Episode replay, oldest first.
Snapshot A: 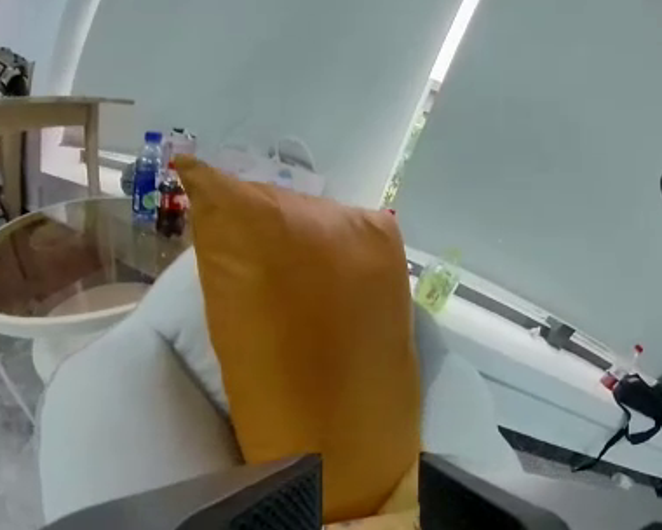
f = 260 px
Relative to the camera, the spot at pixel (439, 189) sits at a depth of 76 cm.
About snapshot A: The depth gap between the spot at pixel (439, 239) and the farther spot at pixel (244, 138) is 12 cm.
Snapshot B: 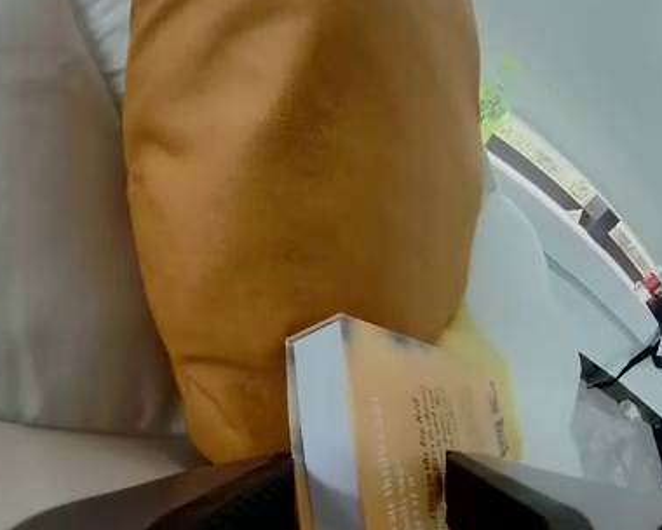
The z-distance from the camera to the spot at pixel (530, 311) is 36 cm.
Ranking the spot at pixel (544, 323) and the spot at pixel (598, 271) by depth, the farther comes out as the spot at pixel (598, 271).
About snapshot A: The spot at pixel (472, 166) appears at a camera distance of 72 cm.
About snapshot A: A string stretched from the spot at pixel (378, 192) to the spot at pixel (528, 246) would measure 52 cm.
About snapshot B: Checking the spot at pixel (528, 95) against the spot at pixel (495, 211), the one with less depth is the spot at pixel (495, 211).
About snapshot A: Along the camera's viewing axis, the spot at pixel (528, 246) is 71 cm out.
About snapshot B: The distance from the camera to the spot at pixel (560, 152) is 55 cm.
